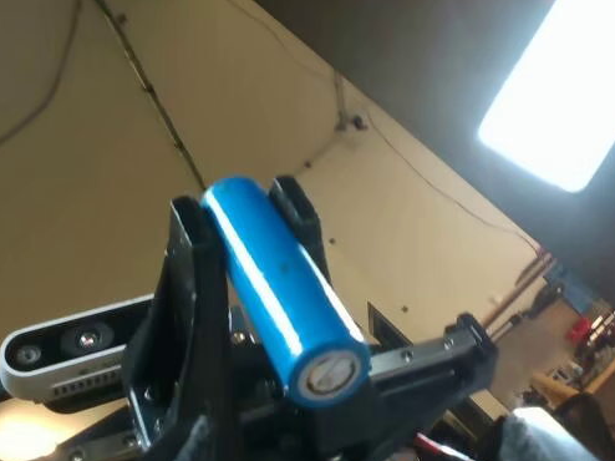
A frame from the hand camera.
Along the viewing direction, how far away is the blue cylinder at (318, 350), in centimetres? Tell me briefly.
The blue cylinder at (318, 350) lies at roughly 14.4 cm from the camera.

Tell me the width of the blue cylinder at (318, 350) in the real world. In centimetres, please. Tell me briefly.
In reality, the blue cylinder at (318, 350) is 1.8 cm wide.

